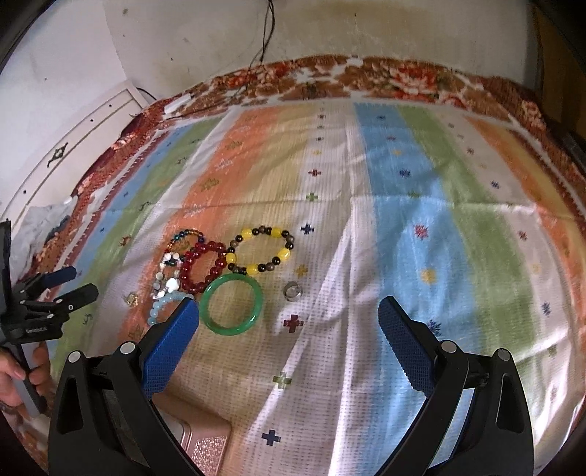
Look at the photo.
the point at x=362, y=257 depth value	23.7 cm
the point at x=230, y=194 depth value	35.0 cm
the point at x=186, y=103 depth value	78.4 cm
the point at x=175, y=326 depth value	8.2 cm
the point at x=377, y=204 depth value	27.6 cm
the point at x=399, y=110 depth value	46.4 cm
camera range to the point at x=126, y=114	82.5 cm
